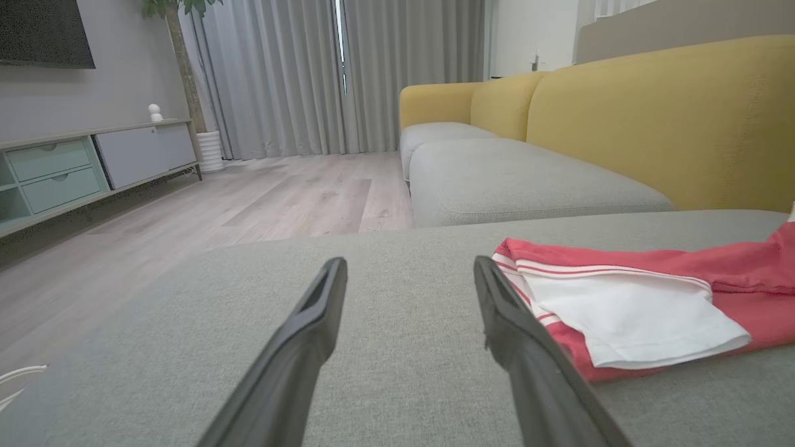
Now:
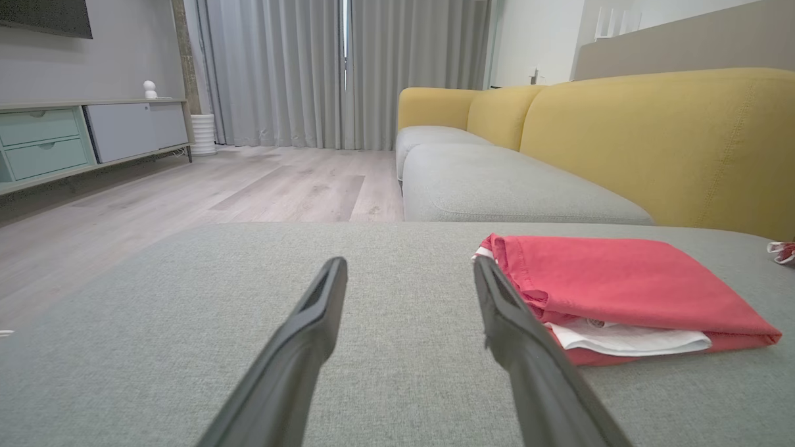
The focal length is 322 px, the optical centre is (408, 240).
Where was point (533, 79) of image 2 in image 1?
[534, 66]
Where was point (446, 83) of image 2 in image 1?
[446, 77]
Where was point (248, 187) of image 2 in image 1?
[258, 200]
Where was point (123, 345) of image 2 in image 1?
[142, 387]
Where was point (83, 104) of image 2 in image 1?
[92, 134]
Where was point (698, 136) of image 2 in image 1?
[712, 112]
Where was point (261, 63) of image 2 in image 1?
[260, 76]
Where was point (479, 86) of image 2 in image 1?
[480, 77]
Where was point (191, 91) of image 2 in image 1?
[194, 110]
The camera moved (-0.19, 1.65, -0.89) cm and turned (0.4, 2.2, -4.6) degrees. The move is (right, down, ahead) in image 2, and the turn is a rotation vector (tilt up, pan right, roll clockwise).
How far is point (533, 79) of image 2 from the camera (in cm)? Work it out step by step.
Same point in image 1: (534, 66)
Lens distortion: small
Corrected for the turn = (534, 66) rotated by (-0.4, -2.2, 4.6) degrees = (533, 81)
Parallax in y = 81 - 79 = 2 px, too small to triangulate
Depth by eye: about 221.9 cm
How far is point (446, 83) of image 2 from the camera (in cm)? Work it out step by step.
Same point in image 1: (446, 77)
Lens distortion: small
Corrected for the turn = (446, 77) rotated by (-0.4, -2.2, 4.6) degrees = (446, 84)
Parallax in y = 84 - 83 = 1 px, too small to triangulate
Depth by eye: about 344.6 cm
